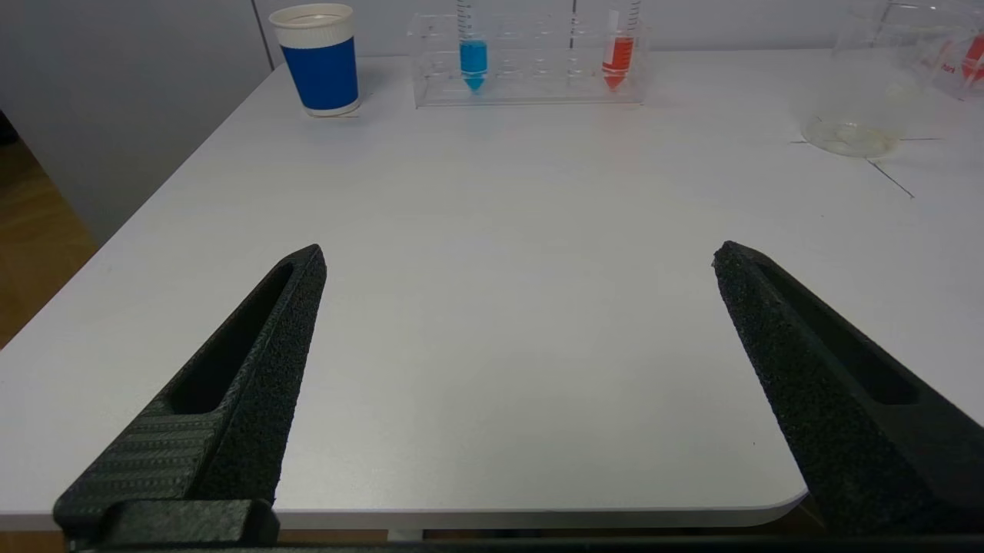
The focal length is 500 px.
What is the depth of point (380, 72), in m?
0.610
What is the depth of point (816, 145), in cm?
43.9
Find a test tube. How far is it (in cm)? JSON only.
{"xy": [470, 37], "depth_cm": 51.2}
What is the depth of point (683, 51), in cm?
64.4
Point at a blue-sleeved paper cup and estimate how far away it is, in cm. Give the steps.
Pixel: (312, 25)
Opposite edges: (287, 62), (354, 57)
Size in pixels = √((354 - 287)² + (62 - 57)²) = 67 px
Physical size ≈ 6.3 cm
Distance = focal length · physical size / size in pixels = 500 · 6.3 / 67 = 47.0 cm
